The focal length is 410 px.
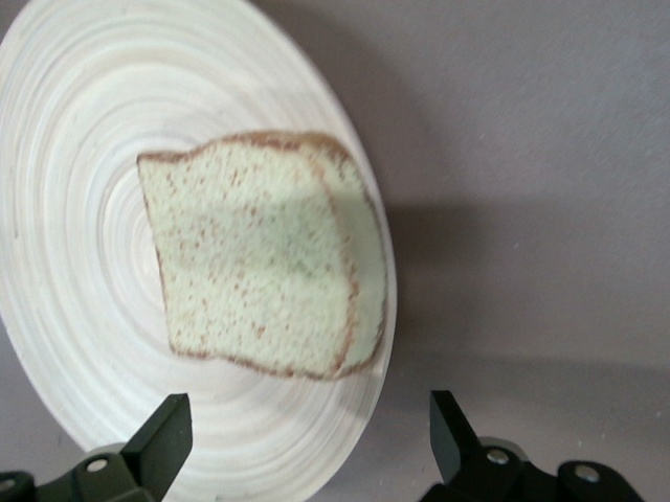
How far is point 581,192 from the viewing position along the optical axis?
0.156 meters

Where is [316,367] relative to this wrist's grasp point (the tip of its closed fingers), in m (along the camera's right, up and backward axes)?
(0.001, 0.005, -0.030)

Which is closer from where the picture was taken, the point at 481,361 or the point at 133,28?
the point at 481,361

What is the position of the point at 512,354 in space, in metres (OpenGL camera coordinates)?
(0.078, -0.045, -0.179)

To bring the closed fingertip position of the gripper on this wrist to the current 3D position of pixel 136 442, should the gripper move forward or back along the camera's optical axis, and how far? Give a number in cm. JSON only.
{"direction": "back", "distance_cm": 4.8}

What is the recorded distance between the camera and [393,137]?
183mm

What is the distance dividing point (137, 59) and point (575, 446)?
290 millimetres

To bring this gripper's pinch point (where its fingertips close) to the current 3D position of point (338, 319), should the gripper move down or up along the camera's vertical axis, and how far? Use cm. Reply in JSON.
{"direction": "up", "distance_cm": 3.0}

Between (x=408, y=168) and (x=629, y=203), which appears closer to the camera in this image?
(x=629, y=203)

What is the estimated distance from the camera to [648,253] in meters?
0.150

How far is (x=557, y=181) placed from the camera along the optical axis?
15.9cm

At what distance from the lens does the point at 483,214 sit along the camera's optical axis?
0.173 metres

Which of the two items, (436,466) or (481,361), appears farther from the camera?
(436,466)

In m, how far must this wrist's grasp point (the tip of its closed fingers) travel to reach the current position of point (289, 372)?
0.043

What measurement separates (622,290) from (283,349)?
14.8 cm

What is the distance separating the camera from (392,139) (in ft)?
0.603

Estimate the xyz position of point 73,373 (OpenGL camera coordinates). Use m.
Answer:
(-0.184, -0.085, -0.280)

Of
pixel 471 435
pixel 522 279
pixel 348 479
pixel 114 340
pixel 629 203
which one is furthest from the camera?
pixel 114 340

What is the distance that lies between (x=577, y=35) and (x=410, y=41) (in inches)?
2.47

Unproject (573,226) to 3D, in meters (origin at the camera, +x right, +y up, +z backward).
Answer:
(0.093, 0.010, -0.159)

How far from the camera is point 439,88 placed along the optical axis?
171 mm

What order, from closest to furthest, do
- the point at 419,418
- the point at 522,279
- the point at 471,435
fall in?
the point at 471,435, the point at 522,279, the point at 419,418

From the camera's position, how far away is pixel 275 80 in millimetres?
187

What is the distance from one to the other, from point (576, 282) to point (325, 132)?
0.401ft

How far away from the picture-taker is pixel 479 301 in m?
0.181

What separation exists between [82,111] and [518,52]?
243 millimetres

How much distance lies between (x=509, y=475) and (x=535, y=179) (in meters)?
0.112
